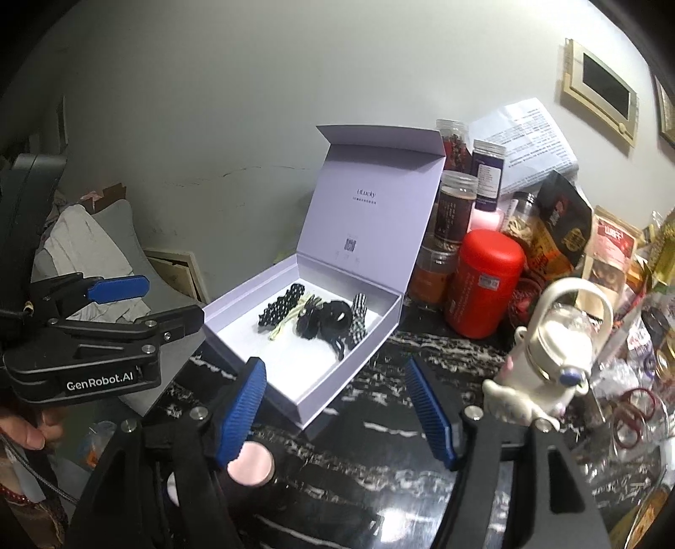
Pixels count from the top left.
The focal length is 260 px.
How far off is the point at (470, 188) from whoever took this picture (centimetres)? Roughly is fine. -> 32 centimetres.
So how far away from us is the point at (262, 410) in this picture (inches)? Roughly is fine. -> 12 inches.
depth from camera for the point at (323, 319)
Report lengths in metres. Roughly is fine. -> 0.36 metres.
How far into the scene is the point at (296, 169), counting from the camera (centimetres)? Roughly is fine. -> 55 centimetres.
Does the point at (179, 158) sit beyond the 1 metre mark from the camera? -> Nope.
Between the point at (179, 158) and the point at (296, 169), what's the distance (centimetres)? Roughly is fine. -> 43 centimetres.
